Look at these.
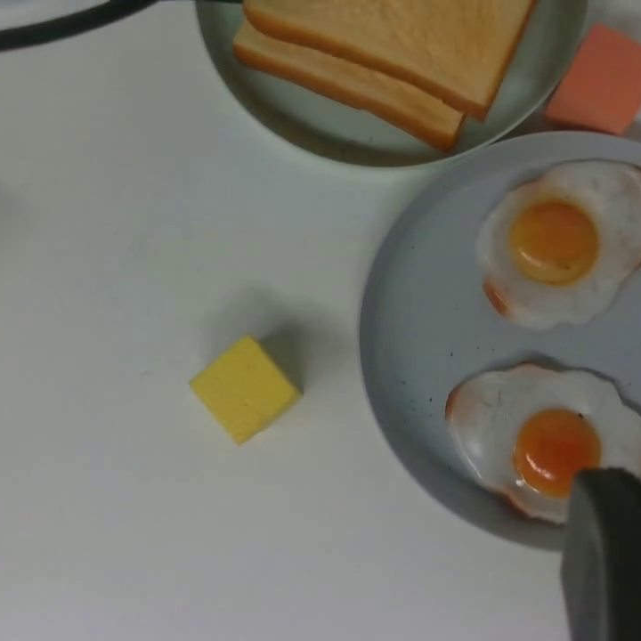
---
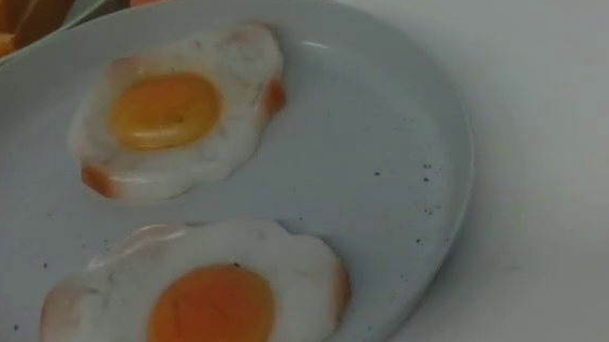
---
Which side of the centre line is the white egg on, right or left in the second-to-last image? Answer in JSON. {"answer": "right"}
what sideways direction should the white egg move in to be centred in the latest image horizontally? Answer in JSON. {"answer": "right"}
